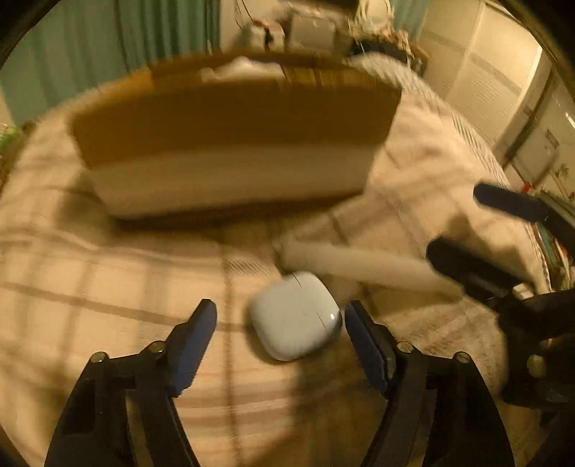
the spot at column 429, row 271 depth (from camera) (cm) = 11
d(the spot at column 292, row 93, the spot at column 174, row 236) (cm) = 13
farthest of the spot at column 253, row 169 and the spot at column 289, row 252 = spot at column 289, row 252
Euclidean the spot at column 253, row 169–the spot at column 429, row 271 (cm) = 12
depth of the spot at column 364, row 198 (cm) = 16
